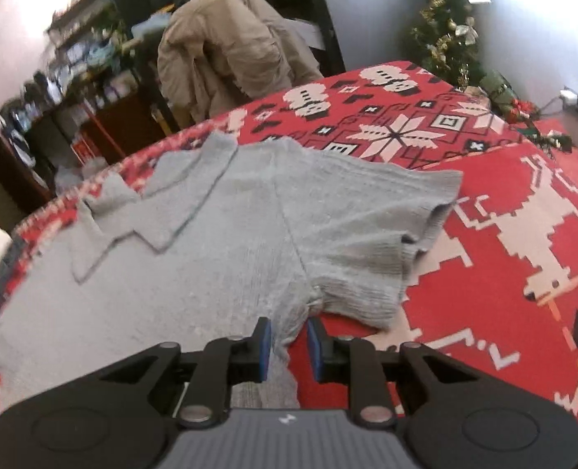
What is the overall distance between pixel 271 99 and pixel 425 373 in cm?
46.7

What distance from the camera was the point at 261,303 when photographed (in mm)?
188

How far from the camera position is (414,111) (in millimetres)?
301

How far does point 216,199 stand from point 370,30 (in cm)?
131.3

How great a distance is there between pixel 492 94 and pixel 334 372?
113.3 cm

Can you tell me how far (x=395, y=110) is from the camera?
31.5cm

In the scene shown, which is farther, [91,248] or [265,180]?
[91,248]

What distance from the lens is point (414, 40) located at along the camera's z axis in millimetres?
1072

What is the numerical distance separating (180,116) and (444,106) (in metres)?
1.518

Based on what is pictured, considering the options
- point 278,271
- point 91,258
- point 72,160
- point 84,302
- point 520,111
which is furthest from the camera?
point 72,160

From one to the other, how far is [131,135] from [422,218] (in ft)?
5.938

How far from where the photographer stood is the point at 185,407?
55 millimetres

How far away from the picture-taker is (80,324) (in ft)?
0.755

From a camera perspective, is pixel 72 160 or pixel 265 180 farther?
pixel 72 160

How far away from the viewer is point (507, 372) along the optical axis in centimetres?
11.3

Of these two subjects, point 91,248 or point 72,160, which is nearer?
point 91,248

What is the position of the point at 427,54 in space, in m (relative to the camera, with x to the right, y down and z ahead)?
(0.574, -0.761, 1.029)

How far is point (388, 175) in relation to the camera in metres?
0.234

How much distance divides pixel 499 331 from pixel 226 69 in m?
1.081

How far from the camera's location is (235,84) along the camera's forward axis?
40.86 inches

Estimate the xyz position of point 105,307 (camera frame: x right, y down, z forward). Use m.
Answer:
(-0.165, 0.063, 0.235)

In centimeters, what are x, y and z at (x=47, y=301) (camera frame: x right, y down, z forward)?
(-28.6, 7.5, 27.5)

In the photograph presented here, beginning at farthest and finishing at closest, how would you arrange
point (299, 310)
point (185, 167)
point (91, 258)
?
point (185, 167) → point (91, 258) → point (299, 310)
